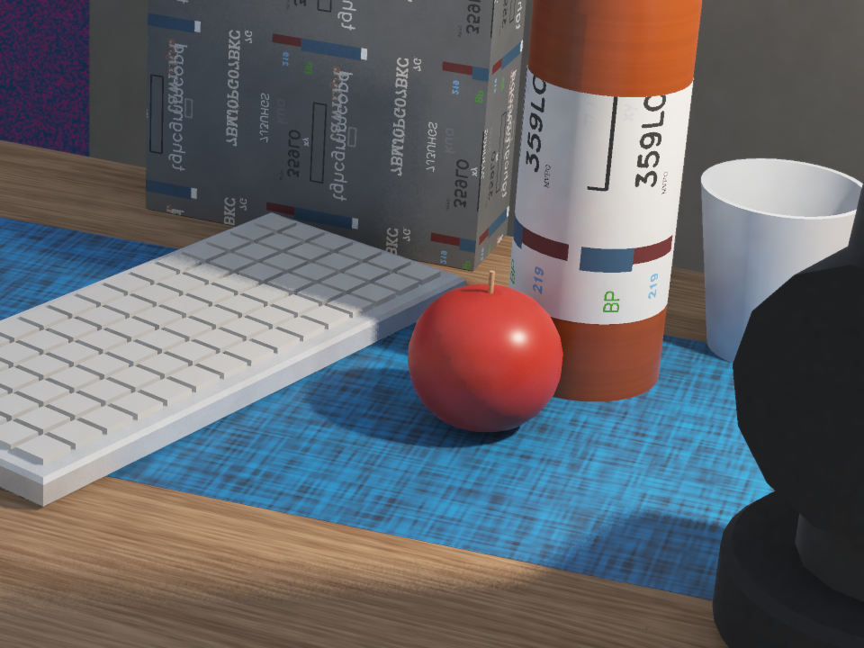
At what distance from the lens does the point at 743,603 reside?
827 mm

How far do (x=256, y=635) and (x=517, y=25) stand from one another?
17.45 inches

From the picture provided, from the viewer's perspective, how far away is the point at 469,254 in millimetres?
1174

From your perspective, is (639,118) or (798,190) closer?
(639,118)

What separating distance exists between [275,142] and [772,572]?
0.454 metres

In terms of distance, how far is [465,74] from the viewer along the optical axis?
1.137 metres

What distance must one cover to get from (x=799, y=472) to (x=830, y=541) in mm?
39

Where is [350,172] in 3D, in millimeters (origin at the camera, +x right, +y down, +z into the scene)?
(-43, -81, 1179)

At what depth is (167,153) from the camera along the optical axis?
3.976ft

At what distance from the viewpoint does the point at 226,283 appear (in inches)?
43.27

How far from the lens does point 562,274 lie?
40.07 inches

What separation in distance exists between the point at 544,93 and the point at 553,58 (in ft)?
0.059

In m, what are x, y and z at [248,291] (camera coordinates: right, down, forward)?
(-0.090, -0.016, 1.092)

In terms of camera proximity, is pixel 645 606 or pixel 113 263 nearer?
pixel 645 606

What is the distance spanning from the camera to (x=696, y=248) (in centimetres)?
155.0

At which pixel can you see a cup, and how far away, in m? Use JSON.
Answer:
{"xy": [766, 239], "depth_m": 1.048}

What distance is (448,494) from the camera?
3.110 ft
